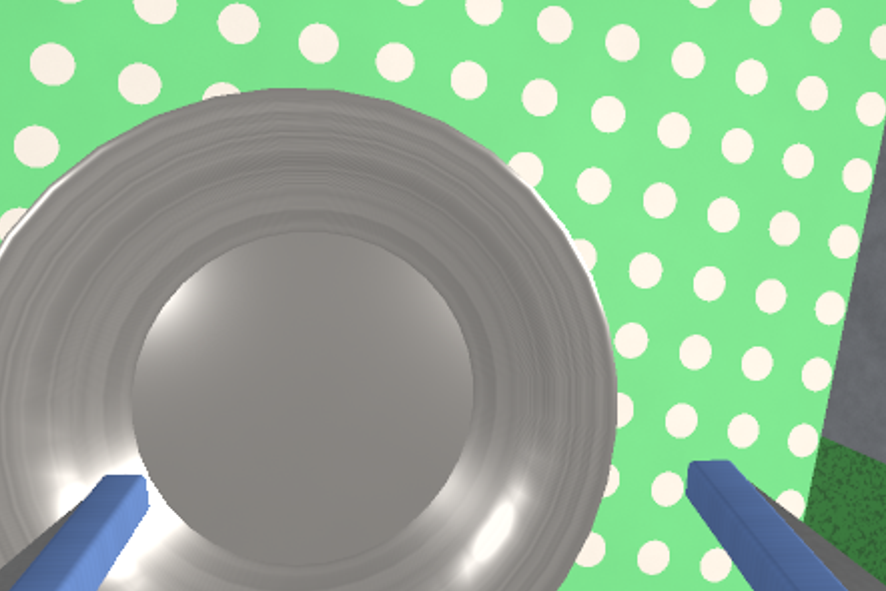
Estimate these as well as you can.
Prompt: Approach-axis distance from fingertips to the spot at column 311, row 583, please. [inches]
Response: roughly 2.7in

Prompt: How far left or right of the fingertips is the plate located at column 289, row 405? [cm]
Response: left 3.9cm

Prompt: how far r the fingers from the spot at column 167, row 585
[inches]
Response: roughly 4.9in

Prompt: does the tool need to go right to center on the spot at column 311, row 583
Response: nope

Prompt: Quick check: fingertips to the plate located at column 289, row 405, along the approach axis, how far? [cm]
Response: roughly 8.1cm

